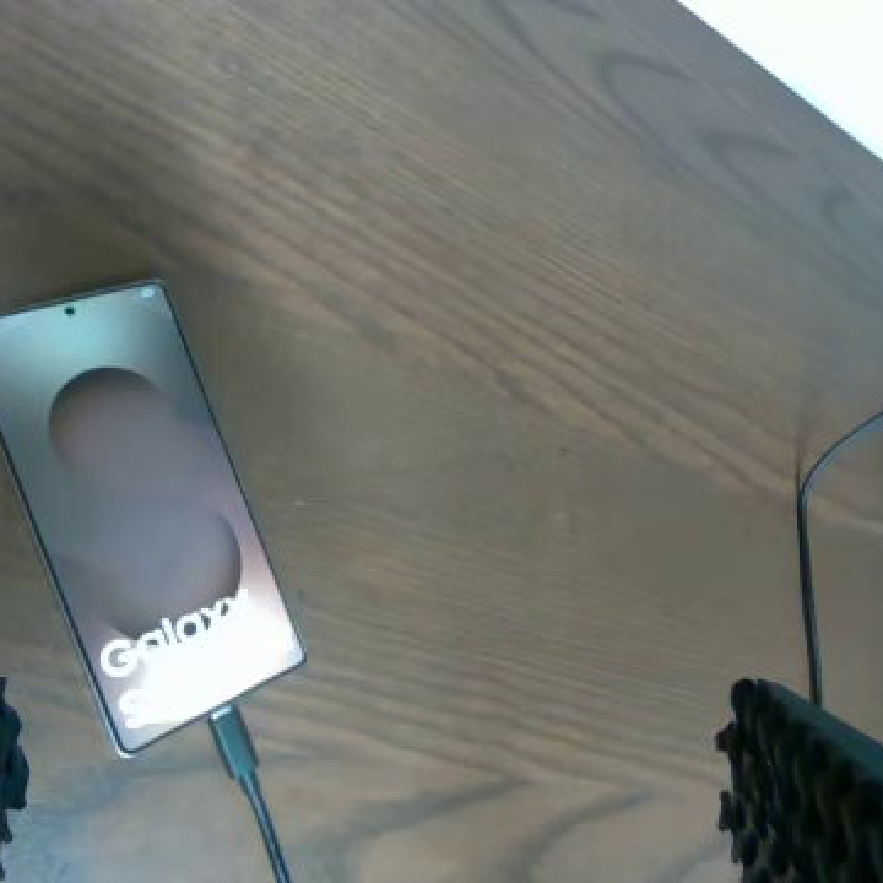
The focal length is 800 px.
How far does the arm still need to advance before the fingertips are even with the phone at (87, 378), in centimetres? About 19.9 centimeters.
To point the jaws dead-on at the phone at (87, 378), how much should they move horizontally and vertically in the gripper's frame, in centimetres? Move 11.1 centimeters left and 3.4 centimeters down.
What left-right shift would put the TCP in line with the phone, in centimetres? Maybe 11.1 centimeters left.
